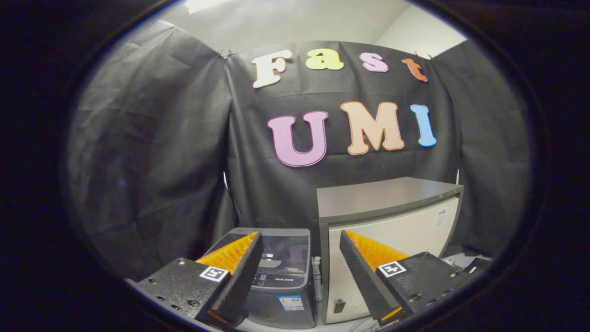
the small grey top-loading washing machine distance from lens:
15 inches
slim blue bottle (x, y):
not found
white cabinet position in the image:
405,225
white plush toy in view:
no
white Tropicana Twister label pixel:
not in the image
